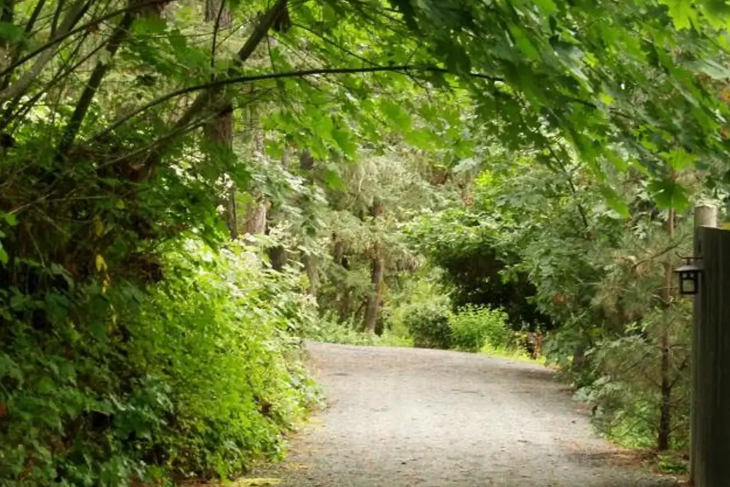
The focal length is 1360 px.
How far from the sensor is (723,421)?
9182mm

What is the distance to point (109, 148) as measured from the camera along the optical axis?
278 inches

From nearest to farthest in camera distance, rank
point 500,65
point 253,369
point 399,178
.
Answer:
point 500,65 → point 253,369 → point 399,178

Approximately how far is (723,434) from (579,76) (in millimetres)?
4124

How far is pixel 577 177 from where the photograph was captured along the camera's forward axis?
15082mm

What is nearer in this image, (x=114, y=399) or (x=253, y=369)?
(x=114, y=399)

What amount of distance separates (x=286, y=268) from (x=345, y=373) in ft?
9.29

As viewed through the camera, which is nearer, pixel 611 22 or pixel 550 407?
pixel 611 22

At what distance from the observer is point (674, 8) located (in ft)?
19.5

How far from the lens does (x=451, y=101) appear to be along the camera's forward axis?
326 inches

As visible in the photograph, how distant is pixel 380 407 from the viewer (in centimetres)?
1666

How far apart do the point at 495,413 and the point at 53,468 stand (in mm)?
9832

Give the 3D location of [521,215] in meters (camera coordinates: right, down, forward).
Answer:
(2.06, -0.36, 17.86)

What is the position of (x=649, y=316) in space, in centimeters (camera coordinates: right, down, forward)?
(275, 70, 1309)

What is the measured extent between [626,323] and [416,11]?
1088 centimetres

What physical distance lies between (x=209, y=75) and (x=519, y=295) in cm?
2110

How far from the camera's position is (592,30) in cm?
615

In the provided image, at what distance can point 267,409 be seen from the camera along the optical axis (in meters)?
13.3

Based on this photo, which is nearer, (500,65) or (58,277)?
(500,65)

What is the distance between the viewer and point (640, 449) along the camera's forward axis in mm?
13314

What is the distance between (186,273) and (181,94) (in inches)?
120

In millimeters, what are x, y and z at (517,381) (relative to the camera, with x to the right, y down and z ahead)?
(2417, 2183, 21500)

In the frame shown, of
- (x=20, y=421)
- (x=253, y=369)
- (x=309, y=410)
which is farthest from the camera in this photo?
(x=309, y=410)
